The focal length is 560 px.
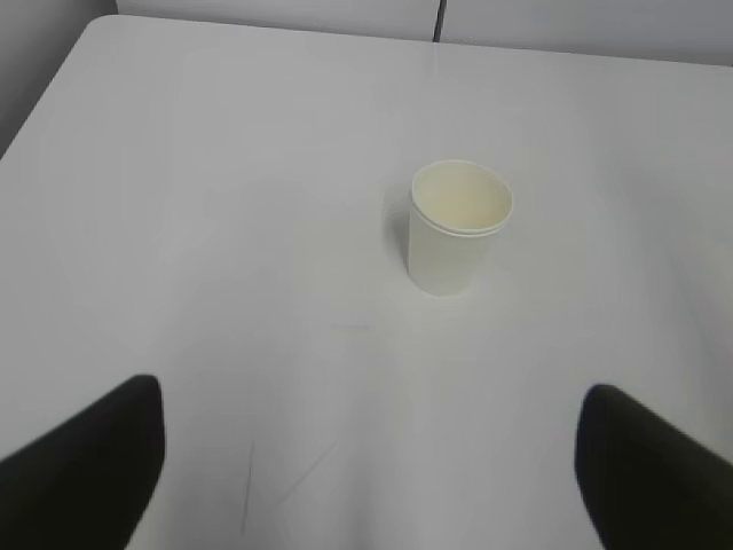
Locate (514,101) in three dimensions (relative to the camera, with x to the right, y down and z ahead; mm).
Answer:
(160, -167, 612)

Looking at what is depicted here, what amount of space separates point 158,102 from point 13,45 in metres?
0.17

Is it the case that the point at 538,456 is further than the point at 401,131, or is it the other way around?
the point at 401,131

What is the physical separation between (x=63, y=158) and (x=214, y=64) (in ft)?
0.64

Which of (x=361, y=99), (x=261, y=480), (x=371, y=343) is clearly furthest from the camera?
(x=361, y=99)

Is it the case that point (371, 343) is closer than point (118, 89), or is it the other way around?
point (371, 343)

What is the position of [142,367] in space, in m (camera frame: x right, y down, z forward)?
(-0.147, 0.073, 0.371)

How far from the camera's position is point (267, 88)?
58.7 centimetres

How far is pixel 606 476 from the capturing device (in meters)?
0.10

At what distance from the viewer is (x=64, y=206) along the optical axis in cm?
45.7

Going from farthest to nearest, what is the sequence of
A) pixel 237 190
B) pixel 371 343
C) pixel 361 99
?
pixel 361 99 → pixel 237 190 → pixel 371 343

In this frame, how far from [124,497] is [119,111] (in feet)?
1.71

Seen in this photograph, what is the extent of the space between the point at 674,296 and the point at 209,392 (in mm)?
362

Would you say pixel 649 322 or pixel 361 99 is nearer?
pixel 649 322

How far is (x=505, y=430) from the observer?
0.37 metres

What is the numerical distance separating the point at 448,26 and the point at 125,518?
67.4cm

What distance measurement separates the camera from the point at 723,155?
578 millimetres

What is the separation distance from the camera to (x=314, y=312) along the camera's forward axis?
0.41 m

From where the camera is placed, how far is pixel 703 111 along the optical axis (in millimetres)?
625

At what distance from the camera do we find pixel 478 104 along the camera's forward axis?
23.69 inches

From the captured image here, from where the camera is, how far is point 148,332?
1.277 ft

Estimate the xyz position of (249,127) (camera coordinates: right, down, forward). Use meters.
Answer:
(-0.113, -0.124, 0.544)

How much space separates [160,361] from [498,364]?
231 millimetres
